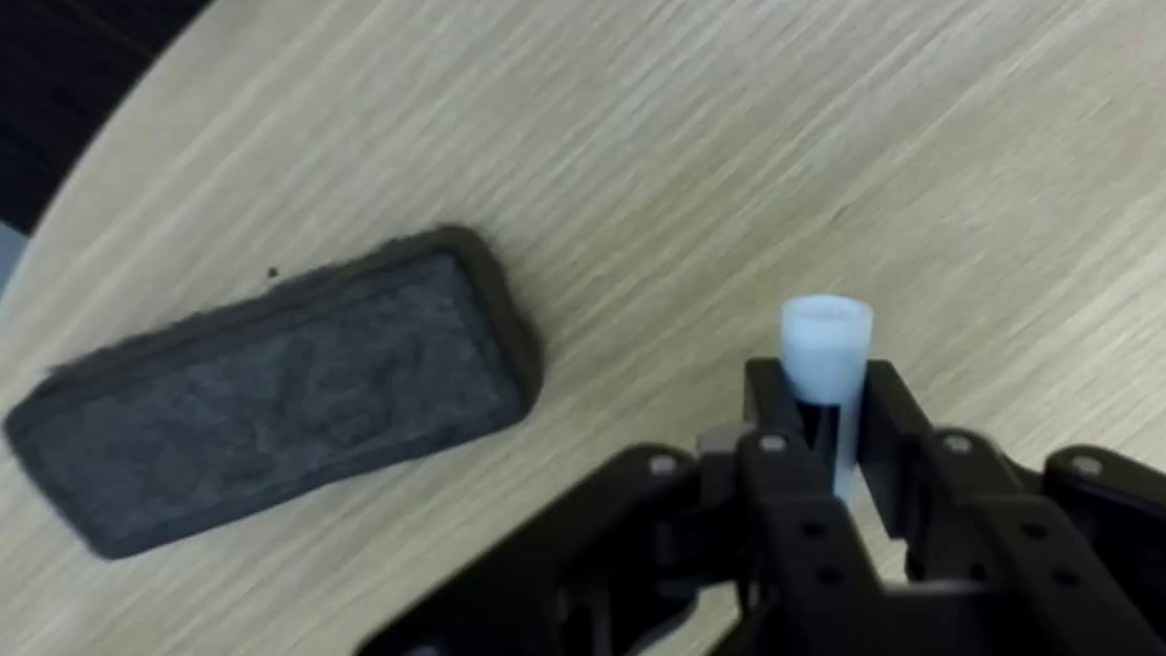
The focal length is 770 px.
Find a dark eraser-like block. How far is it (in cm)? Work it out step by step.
Position in the image: (274, 394)
Edges: (29, 477), (521, 310)
Apparent size = √((521 − 29)² + (477 − 310)²) = 520 px
Physical size ≈ 12.7 cm
Depth = focal length × physical size / apparent size = 770 × 12.7 / 520 = 18.8 cm
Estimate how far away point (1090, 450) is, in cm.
12.3
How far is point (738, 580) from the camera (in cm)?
12.4
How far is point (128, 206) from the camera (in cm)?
19.4
